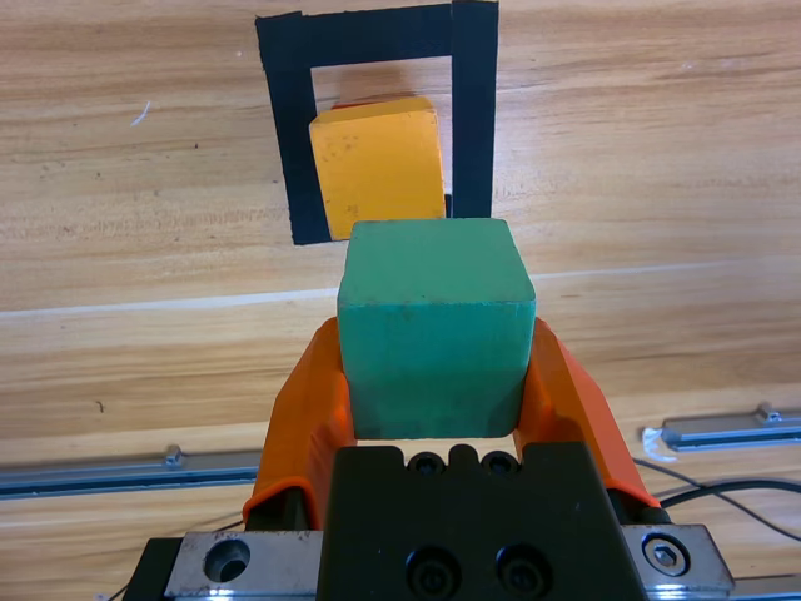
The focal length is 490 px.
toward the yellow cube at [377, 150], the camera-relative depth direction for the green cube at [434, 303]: farther
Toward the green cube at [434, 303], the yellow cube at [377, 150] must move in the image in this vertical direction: down.
